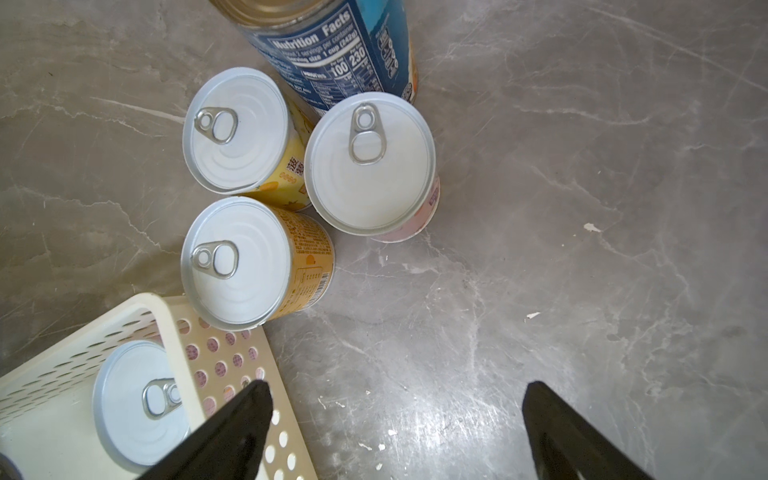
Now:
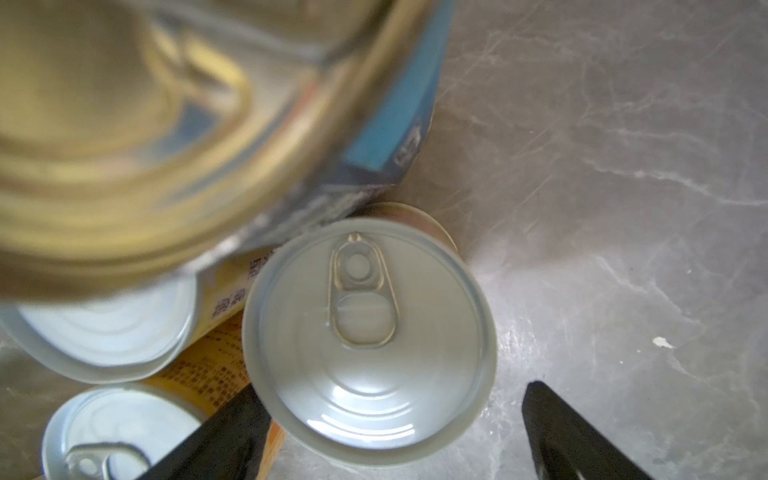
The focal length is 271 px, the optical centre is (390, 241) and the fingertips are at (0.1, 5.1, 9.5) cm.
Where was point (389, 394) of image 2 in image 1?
[378, 189]
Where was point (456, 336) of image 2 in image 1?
[415, 155]
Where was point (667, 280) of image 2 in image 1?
[585, 179]
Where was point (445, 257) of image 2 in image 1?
[410, 114]
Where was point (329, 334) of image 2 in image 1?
[348, 158]
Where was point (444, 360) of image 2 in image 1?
[408, 167]
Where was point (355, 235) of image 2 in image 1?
[365, 104]
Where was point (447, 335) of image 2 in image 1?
[411, 154]
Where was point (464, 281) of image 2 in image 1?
[420, 126]
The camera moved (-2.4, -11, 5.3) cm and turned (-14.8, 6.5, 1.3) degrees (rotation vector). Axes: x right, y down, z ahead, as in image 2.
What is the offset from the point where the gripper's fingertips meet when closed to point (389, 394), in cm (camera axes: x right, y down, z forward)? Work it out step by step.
Same point in image 1: (378, 189)
Lens distortion: small
Without the rotation = (378, 189) rotated by (14.8, -6.5, -1.3) degrees = (342, 110)
Parallax in y = 110 - 394 = -284 px
Pixels from centre = 110 - 241 = -131 px
Depth = (focal length · move down - pixels from centre · move ahead) / parallax = (271 · (-11) - (-131) · 5.3) / (-284) = (-2981 - (-694.3)) / (-284) = -2286.7 / (-284) = 8.1 cm
Right of the camera ≈ 0.0 cm
Down from the camera ≈ 4.2 cm
Offset = (right, down, depth) - fingertips = (0.0, 4.2, 8.1) - (0.1, 5.1, 9.5) = (-0.1, -0.9, -1.4) cm
Between the fingers? maybe
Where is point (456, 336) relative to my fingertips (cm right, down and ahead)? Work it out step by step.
Same point in image 1: (415, 155)
Lens distortion: small
Without the rotation = (415, 155) rotated by (14.8, -6.5, -1.3) degrees = (382, 69)
Parallax in y = 69 - 336 = -267 px
Pixels from centre = 69 - 241 = -172 px
Depth = (focal length · move down - pixels from centre · move ahead) / parallax = (271 · (-11) - (-172) · 5.3) / (-267) = (-2981 - (-911.6)) / (-267) = -2069.4 / (-267) = 7.8 cm
Right of the camera ≈ 1.9 cm
Down from the camera ≈ 2.5 cm
Offset = (right, down, depth) - fingertips = (1.9, 2.5, 7.8) - (0.1, 5.1, 9.5) = (1.8, -2.6, -1.7) cm
Between the fingers? no
